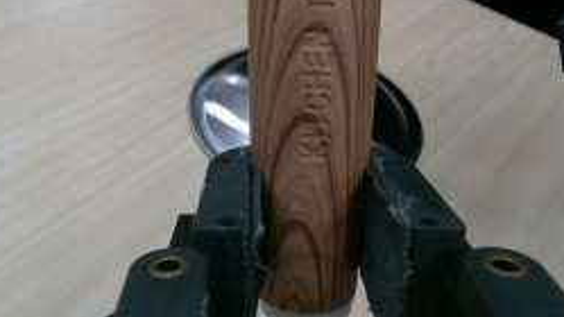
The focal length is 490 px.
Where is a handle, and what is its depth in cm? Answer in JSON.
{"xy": [313, 96], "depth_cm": 8.9}
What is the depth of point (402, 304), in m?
0.078
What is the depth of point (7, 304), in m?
0.207
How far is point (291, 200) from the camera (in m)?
0.093
